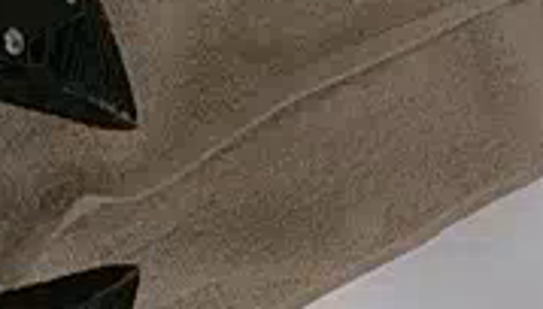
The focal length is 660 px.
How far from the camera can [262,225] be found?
0.26 meters

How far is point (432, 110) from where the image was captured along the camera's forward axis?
0.27m

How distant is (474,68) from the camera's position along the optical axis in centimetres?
26.4

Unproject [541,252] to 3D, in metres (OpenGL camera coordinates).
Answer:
(0.130, -0.047, -0.301)

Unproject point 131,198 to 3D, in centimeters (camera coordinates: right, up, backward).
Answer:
(-5.0, -1.7, -25.3)

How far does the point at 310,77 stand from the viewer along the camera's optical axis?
255mm

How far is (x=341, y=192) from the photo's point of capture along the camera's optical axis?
26.6 cm

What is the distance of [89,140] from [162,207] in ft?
0.12

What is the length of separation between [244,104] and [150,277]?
0.08 m

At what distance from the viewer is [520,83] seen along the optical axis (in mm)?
266

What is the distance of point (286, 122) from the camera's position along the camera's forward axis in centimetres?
25.9

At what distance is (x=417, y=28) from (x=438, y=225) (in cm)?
8.5

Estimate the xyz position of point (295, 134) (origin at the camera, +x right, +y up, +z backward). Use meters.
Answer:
(0.010, 0.007, -0.261)

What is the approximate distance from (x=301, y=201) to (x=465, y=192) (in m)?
0.07

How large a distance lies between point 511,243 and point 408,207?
2.48 inches

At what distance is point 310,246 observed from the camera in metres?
0.27

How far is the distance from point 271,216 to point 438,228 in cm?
7.5

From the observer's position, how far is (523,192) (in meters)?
0.29
